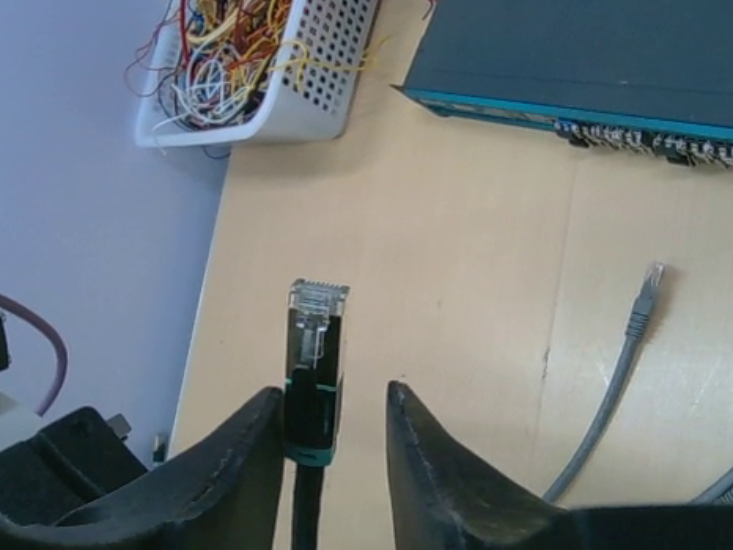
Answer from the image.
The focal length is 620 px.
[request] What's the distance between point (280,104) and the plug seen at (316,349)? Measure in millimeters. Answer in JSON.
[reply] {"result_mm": 428}
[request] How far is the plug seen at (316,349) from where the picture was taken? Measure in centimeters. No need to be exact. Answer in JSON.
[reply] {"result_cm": 14}
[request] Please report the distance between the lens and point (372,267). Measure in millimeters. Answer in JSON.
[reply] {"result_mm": 535}
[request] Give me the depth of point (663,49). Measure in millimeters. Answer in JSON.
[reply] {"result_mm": 330}
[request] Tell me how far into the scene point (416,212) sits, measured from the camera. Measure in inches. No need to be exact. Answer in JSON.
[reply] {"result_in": 20}
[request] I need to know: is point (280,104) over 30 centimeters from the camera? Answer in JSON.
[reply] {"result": true}
